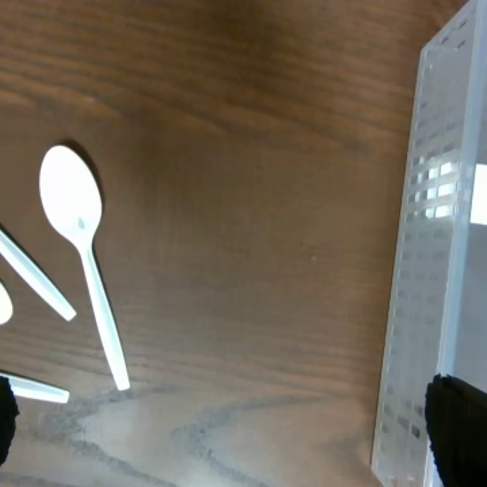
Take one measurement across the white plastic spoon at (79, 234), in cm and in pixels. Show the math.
Real size: about 16.9 cm
Endpoints: (58, 147), (118, 388)
Size in the image = sqrt((118 - 58)^2 + (388 - 147)^2) = 248 px
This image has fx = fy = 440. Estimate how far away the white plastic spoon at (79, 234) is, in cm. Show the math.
Distance from the camera = focal length * real size / size in the image = 440 * 16.9 / 248 = 30.0 cm
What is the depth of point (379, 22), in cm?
32.8
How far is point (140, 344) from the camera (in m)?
0.303
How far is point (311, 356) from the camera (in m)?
0.316
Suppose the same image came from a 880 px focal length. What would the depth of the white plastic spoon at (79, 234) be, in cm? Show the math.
Distance from the camera = focal length * real size / size in the image = 880 * 16.9 / 248 = 60.0 cm
